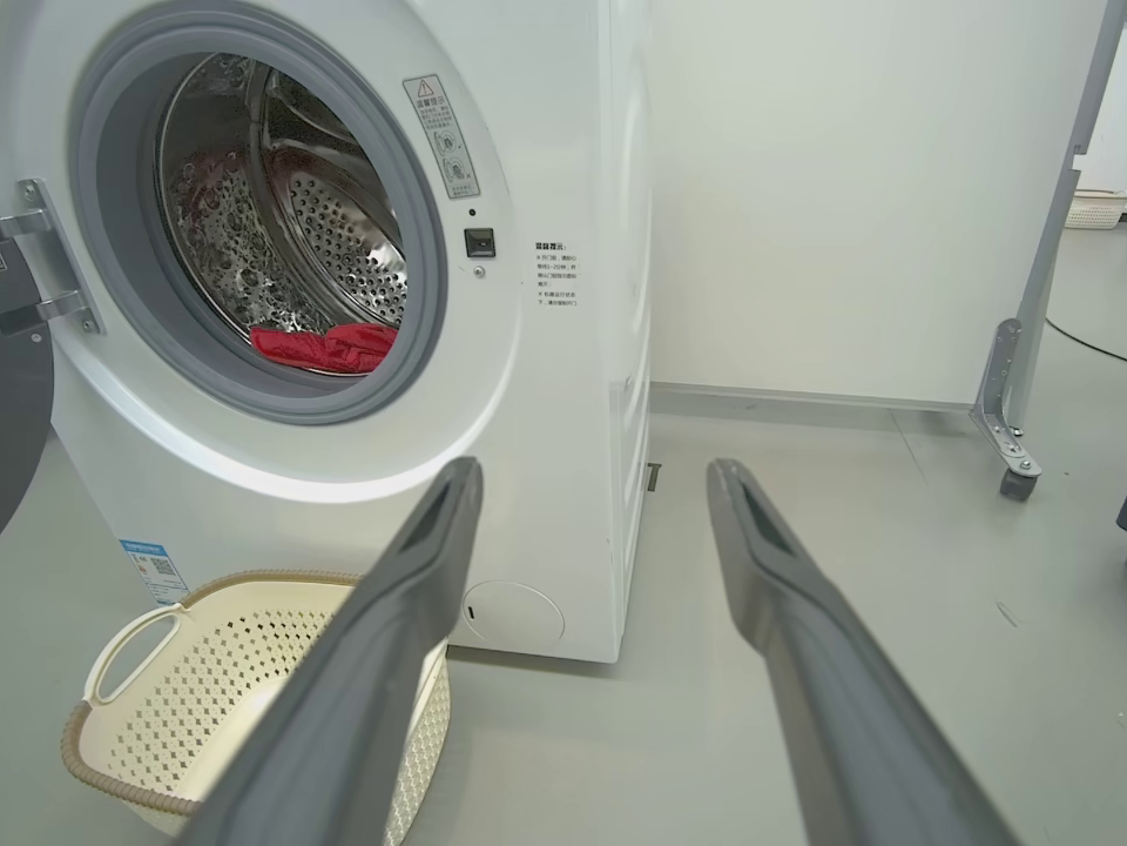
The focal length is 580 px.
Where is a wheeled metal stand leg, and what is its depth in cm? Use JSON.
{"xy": [1023, 471], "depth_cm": 80.3}
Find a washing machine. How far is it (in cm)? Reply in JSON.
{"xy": [152, 180], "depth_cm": 49.1}
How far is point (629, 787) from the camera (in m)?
0.498
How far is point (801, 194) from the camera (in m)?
0.827
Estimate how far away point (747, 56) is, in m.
0.754
